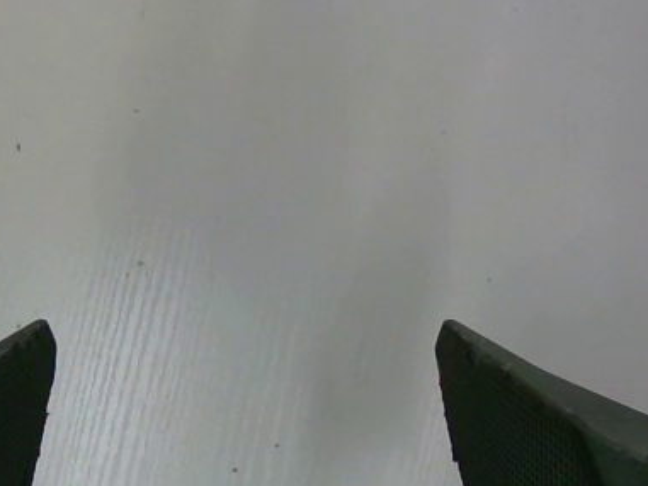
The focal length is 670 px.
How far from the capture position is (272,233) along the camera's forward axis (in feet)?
0.952

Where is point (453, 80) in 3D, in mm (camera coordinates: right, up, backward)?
(56, 71, -299)

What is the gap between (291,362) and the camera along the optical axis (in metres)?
0.281

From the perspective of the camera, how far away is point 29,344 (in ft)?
0.416

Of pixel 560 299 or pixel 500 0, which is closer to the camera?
pixel 560 299

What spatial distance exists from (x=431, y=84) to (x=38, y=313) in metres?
0.203

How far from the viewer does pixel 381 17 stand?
304 mm

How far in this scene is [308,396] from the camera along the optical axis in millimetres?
279

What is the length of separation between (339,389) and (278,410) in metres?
0.027

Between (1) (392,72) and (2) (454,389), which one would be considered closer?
(2) (454,389)

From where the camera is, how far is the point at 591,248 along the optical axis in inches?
11.28

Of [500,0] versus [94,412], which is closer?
[94,412]

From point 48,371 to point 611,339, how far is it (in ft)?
0.739

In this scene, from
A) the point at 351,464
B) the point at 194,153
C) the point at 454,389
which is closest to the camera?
the point at 454,389

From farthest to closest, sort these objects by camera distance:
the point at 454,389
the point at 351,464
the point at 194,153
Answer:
1. the point at 194,153
2. the point at 351,464
3. the point at 454,389

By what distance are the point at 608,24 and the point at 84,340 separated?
26.7 cm

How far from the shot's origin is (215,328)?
284mm

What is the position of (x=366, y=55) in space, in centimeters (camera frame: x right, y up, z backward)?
(1.8, 8.4, -30.2)

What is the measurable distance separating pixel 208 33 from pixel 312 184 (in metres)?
0.088

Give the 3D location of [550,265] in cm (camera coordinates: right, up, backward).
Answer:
(9.2, -1.0, -28.6)

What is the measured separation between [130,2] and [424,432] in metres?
0.236

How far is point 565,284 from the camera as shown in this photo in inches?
11.20

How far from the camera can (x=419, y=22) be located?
304mm
